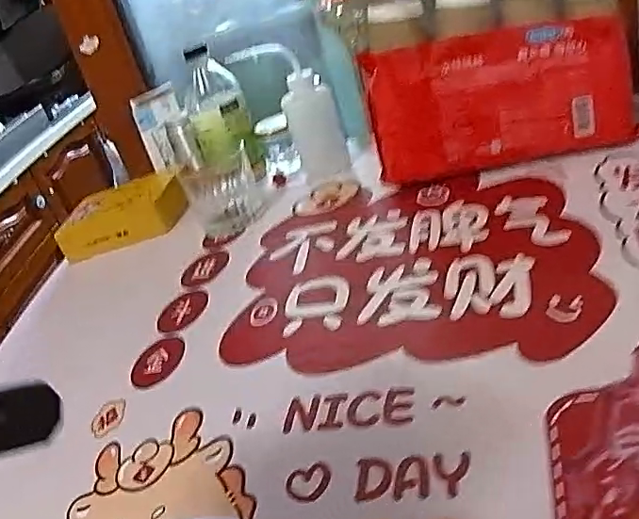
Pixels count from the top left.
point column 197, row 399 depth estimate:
444 mm
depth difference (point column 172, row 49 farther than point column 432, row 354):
392 mm
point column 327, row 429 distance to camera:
374 mm
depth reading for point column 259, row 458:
372 mm
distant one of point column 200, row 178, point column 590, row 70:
Point column 200, row 178
